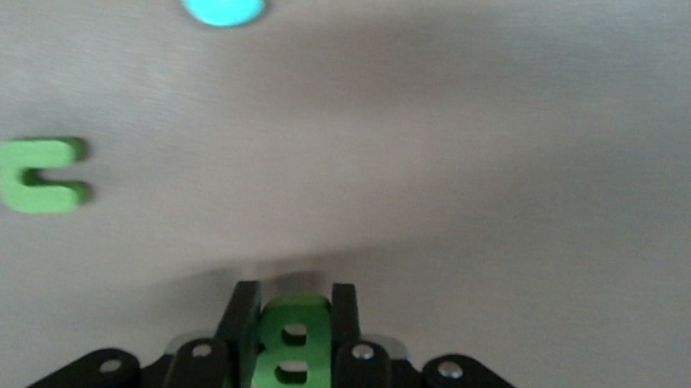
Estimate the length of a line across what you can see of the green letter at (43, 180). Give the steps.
Actual span ≈ 2.4 cm
Endpoints: (41, 137), (45, 213)
Span in pixels = √((45 − 41)² + (213 − 137)²) = 76 px
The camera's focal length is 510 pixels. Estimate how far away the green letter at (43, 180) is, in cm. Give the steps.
Distance = focal length × actual span / span in pixels = 510 × 2.4 / 76 = 16.1 cm
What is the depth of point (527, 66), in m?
0.17
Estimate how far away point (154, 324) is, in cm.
17.4
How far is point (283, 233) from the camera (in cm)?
17.1
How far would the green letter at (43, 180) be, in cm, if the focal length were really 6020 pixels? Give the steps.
Distance = focal length × actual span / span in pixels = 6020 × 2.4 / 76 = 190.1 cm
